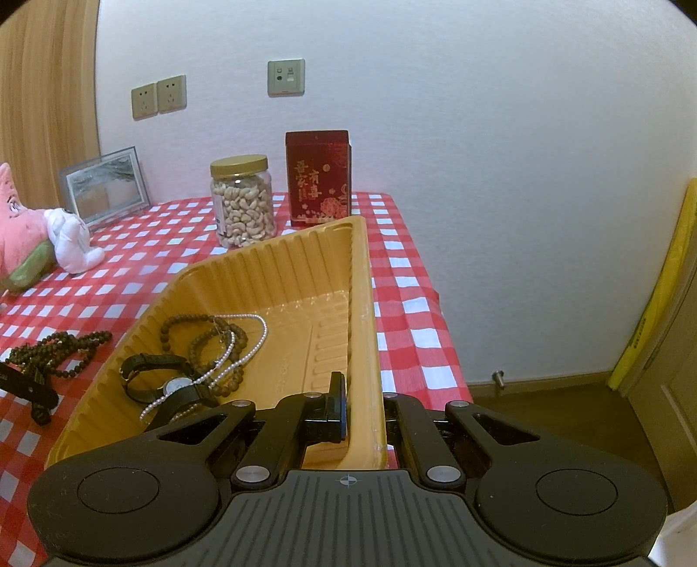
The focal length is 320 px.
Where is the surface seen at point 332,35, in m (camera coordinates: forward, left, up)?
(0.544, 0.040, 0.586)

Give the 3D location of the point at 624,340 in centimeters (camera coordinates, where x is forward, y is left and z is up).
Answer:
(105.4, -120.9, -17.4)

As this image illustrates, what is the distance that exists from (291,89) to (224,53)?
0.196 metres

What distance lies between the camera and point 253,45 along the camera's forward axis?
1.794 feet

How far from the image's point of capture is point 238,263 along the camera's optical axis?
1.045ft

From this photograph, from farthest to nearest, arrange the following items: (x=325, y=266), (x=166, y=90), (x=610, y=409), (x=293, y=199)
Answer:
(x=610, y=409)
(x=166, y=90)
(x=293, y=199)
(x=325, y=266)

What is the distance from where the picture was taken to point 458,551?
3.6 cm

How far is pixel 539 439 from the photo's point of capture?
63 millimetres

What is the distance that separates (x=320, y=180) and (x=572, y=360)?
121.1 cm

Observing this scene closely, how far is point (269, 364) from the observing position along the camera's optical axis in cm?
24.2

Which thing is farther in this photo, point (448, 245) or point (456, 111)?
point (448, 245)

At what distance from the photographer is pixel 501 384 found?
110.6cm

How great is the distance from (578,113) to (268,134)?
2.660ft

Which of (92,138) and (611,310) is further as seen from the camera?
(611,310)

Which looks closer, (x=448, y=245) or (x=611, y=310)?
(x=448, y=245)

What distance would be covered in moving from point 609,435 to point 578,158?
3.572 feet

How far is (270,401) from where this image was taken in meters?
0.197

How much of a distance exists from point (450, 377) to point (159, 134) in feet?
2.778

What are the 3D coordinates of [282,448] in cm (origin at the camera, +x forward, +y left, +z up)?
(6.7, 1.5, -3.3)

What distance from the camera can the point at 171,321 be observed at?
26.9 centimetres

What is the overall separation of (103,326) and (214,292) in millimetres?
172

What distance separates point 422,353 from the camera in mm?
300

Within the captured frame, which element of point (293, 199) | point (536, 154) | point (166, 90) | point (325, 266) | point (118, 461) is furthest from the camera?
point (536, 154)
